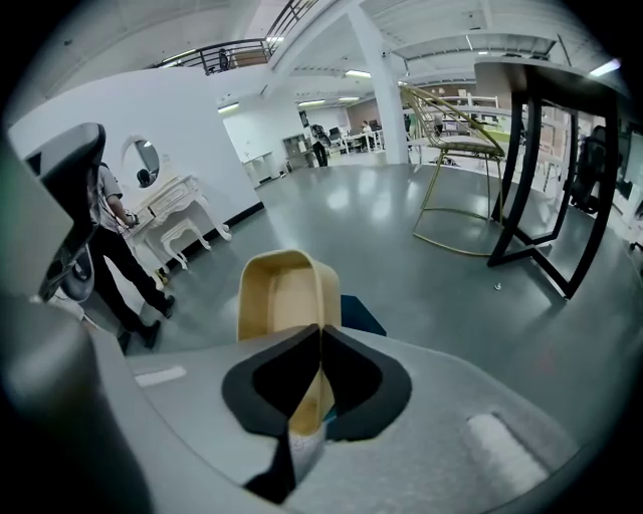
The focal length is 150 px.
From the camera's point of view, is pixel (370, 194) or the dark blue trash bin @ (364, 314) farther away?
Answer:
Pixel (370, 194)
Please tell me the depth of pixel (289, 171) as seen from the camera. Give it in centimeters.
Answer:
417.2 centimeters
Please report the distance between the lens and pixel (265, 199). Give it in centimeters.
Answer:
222.6 centimeters
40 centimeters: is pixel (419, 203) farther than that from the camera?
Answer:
Yes
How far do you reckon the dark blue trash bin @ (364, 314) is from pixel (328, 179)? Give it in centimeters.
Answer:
211.7 centimeters
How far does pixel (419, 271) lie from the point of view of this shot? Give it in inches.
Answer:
22.1 inches
